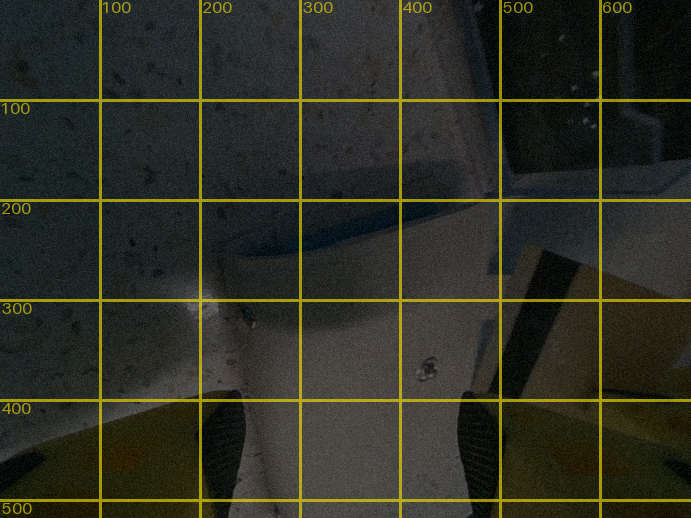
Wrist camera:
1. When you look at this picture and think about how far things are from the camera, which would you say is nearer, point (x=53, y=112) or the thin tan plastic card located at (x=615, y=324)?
point (x=53, y=112)
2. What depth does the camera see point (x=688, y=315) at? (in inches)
4.8
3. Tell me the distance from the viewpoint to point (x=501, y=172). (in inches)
5.3
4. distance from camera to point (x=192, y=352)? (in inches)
4.1
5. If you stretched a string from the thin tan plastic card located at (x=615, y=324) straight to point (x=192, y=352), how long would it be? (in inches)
5.1
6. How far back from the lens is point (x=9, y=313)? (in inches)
3.1
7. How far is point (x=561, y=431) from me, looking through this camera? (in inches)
2.8
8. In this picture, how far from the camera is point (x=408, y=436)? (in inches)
5.6
